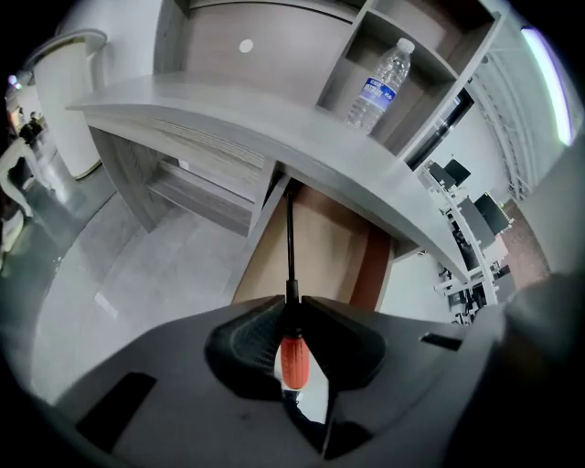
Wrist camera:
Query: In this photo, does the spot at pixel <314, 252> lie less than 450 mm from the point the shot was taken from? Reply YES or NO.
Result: YES
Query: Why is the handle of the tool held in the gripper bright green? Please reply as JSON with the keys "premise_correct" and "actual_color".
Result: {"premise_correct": false, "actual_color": "orange-red"}
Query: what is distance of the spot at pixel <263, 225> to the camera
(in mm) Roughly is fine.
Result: 134 mm from the camera.
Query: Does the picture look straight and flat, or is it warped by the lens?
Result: It is clearly warped, with straight edges bending into curves and dark corners like a fisheye view.
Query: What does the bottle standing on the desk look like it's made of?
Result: It looks like clear plastic.
